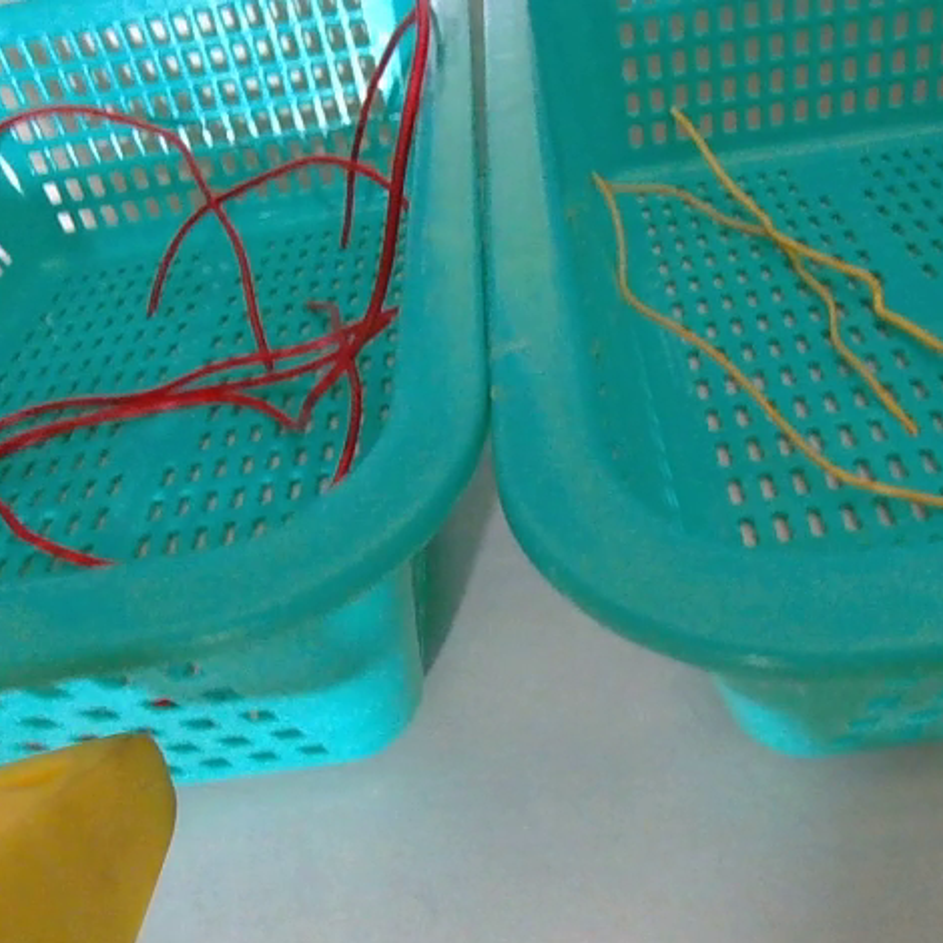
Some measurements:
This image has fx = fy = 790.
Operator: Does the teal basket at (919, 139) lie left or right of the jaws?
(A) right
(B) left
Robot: (A)
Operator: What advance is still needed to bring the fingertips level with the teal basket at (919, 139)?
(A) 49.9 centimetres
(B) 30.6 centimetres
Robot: (B)
